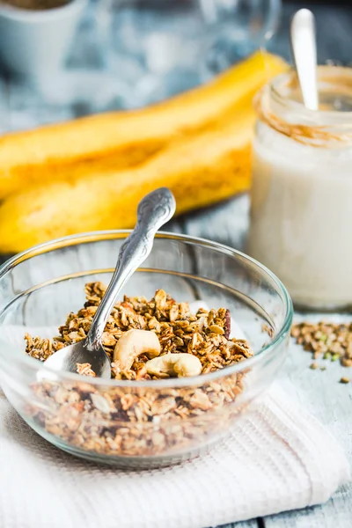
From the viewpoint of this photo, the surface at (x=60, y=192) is 77.6cm away.
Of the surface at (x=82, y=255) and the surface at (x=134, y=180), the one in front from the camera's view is the surface at (x=82, y=255).
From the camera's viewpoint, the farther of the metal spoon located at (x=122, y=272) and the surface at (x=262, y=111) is the surface at (x=262, y=111).
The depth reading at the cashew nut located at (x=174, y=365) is 55.7cm.
